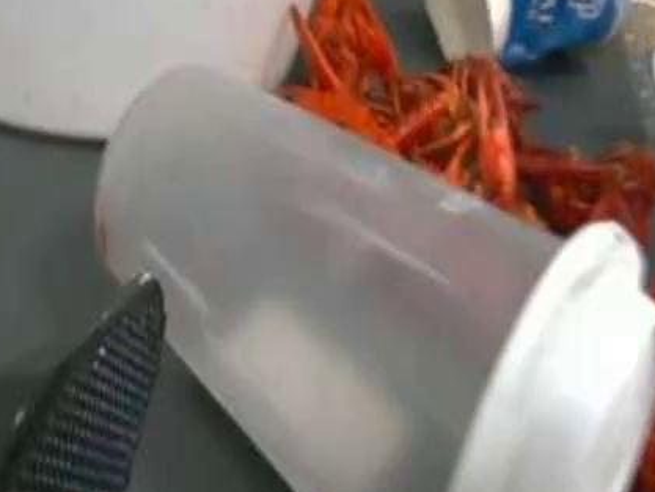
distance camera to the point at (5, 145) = 281 millimetres.
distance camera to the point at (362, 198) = 179 millimetres.
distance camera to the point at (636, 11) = 361 millimetres.
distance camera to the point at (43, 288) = 244 millimetres.
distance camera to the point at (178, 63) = 275 millimetres.
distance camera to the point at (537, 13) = 388 millimetres.
